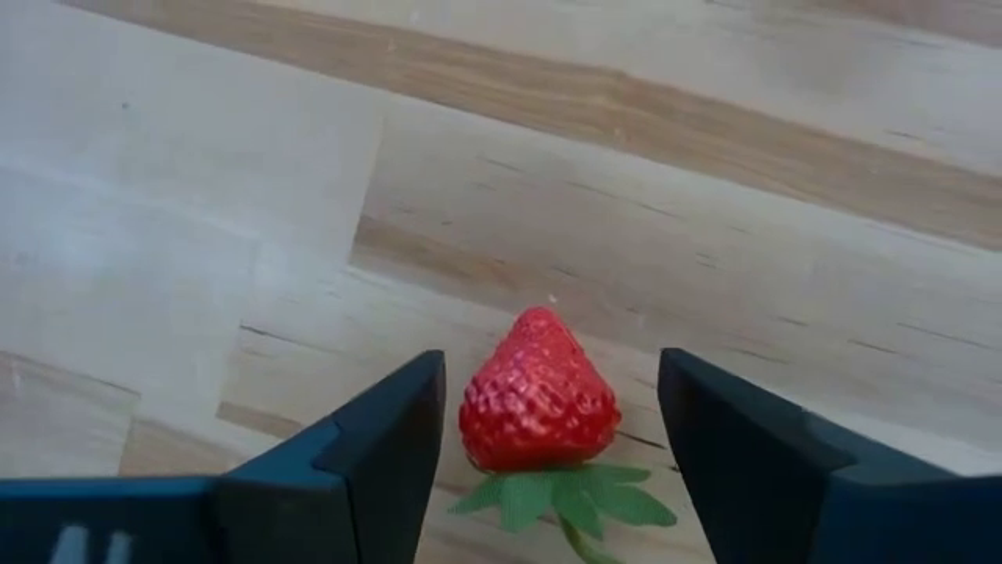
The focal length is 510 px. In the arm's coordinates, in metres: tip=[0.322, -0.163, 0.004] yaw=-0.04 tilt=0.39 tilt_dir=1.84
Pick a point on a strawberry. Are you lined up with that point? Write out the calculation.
Strawberry: pixel (540, 397)
Where the gripper would land: (557, 372)
Offset right in the picture ≈ -0.003 m
Offset up in the picture ≈ -0.003 m
Picture right, in the arm's axes = (cos(yaw), sin(yaw)) = (cos(-0.04), sin(-0.04)) = (0.999, -0.040)
Picture up, in the arm's axes = (-sin(yaw), cos(yaw)) = (0.040, 0.999)
Move = offset right × picture right + offset up × picture up = -0.003 × (0.999, -0.040) + (-0.003) × (0.040, 0.999) = (-0.003, -0.003) m
Goal = tip + move = (0.322, -0.163) + (-0.003, -0.003) = (0.319, -0.166) m
Distance to move = √((-0.003)² + (-0.003)²) = 0.004 m
Lined up (within 0.02 m)? 0.004 < 0.02, so yes
